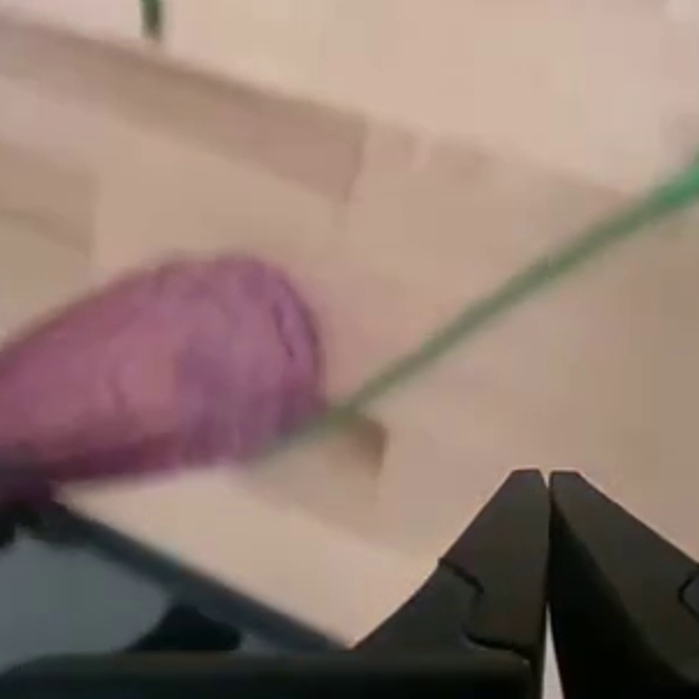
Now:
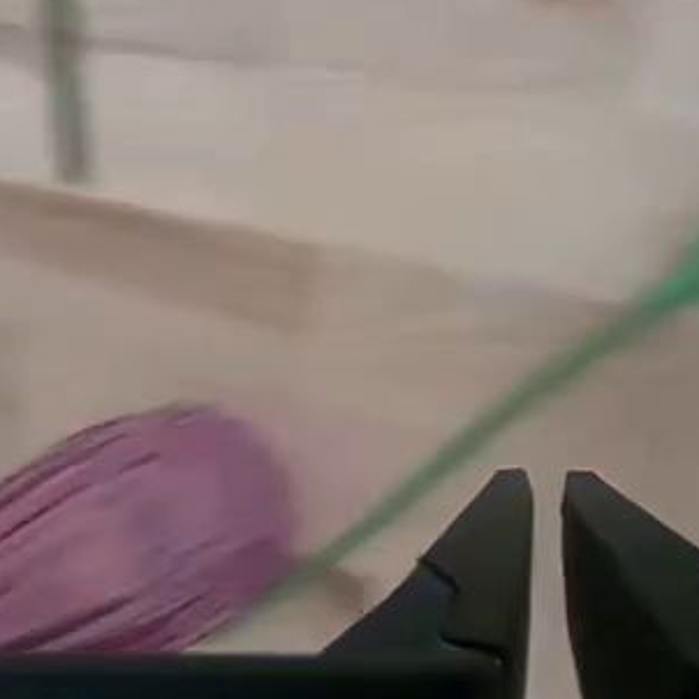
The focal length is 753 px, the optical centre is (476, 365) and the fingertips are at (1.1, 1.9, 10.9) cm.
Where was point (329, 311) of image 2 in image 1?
[375, 179]
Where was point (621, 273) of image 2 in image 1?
[641, 167]
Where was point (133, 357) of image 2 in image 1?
[192, 206]
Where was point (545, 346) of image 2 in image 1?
[564, 228]
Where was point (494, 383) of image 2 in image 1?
[514, 257]
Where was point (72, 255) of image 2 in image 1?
[147, 111]
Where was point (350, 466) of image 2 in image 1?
[379, 320]
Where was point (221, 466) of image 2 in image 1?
[263, 311]
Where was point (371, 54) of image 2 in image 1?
out of view
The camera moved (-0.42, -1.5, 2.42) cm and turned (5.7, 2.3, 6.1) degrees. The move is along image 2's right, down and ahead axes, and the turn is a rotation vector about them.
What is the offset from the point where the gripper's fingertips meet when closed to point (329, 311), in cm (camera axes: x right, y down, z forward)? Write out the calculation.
Match in image 1: (375, 179)
Lens distortion: small
Corrected for the turn = (375, 179) rotated by (-5.7, -2.3, -6.1) degrees = (331, 269)
Shift in y = 269 - 311 = -42 px
Pixels from centre = 269 - 365 = -96 px
Depth = (focal length · move down - pixels from centre · move ahead) / shift = (753 · (-1.5) - (-96) · 2.42) / (-42) = (-1129.5 - (-232.32)) / (-42) = -897.18 / (-42) = 21.4 cm
Right of the camera = (x - centre x) · depth / focal length = (329 - 476) · 21.4 / 753 = -4.2 cm
Down from the camera = (y - centre y) · depth / focal length = (311 - 365) · 21.4 / 753 = -1.5 cm
From the fingertips = (right, down, depth) - fingertips = (-4.2, -1.5, 21.4) - (1.1, 1.9, 10.9) = (-5.3, -3.4, 10.5) cm
Would closing now pinch that exact spot? no
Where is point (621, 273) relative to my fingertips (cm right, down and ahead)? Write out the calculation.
Match in image 1: (641, 167)
Lens distortion: small
Corrected for the turn = (641, 167) rotated by (-5.7, -2.3, -6.1) degrees = (589, 232)
Shift in y = 232 - 273 = -41 px
Pixels from centre = 232 - 365 = -133 px
Depth = (focal length · move down - pixels from centre · move ahead) / shift = (753 · (-1.5) - (-133) · 2.42) / (-41) = (-1129.5 - (-321.86)) / (-41) = -807.64 / (-41) = 19.7 cm
Right of the camera = (x - centre x) · depth / focal length = (621 - 476) · 19.7 / 753 = 3.8 cm
Down from the camera = (y - centre y) · depth / focal length = (273 - 365) · 19.7 / 753 = -2.4 cm
From the fingertips = (right, down, depth) - fingertips = (3.8, -2.4, 19.7) - (1.1, 1.9, 10.9) = (2.7, -4.3, 8.8) cm
Would closing now pinch that exact spot? no
